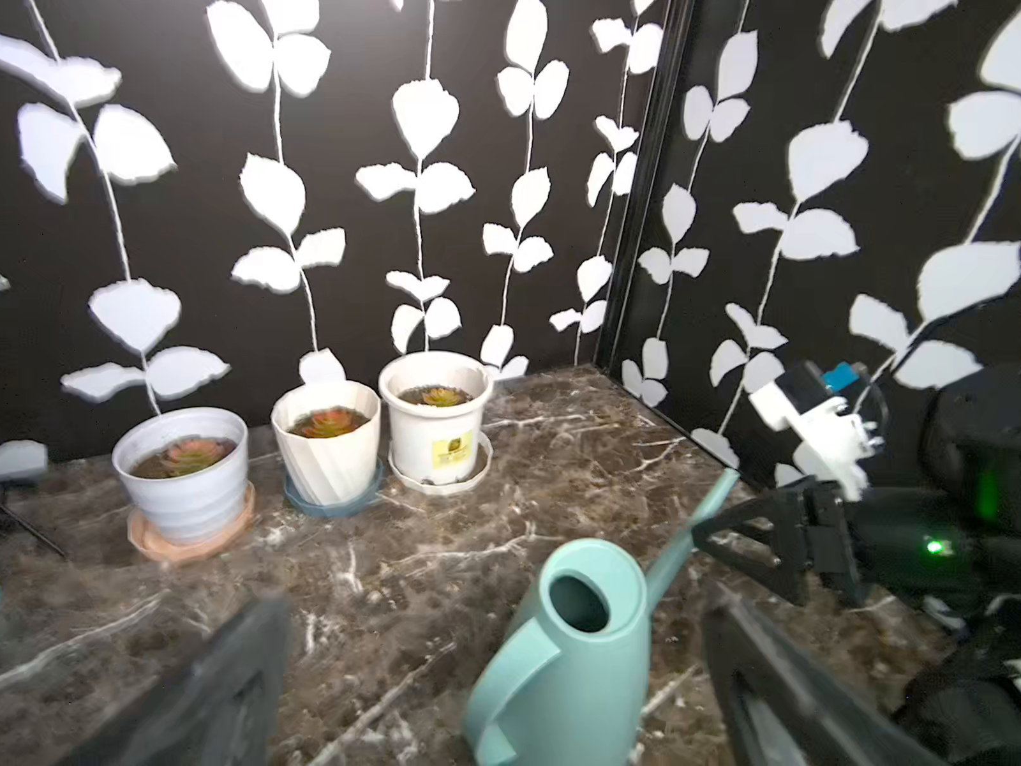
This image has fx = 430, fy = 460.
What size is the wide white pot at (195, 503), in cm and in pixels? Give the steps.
True size ≈ 16.1 cm
Opposite edges: (164, 414), (221, 529)
Size in pixels = √((221 − 164)² + (529 − 414)²) = 128 px
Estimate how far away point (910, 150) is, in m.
0.548
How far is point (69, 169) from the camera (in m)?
0.514
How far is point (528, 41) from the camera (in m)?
0.713
